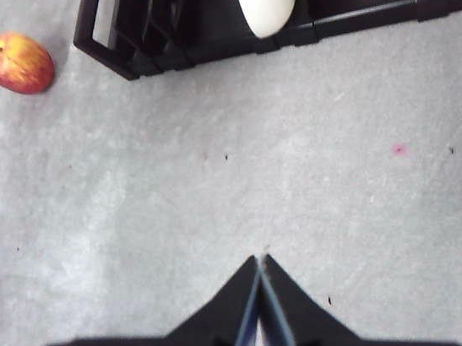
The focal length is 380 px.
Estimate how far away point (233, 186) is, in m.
0.372
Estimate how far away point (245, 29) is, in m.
0.393
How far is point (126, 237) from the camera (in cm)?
41.5
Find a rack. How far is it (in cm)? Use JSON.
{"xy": [195, 31], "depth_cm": 41.9}
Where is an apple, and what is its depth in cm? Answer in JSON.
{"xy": [19, 63], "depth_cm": 46.5}
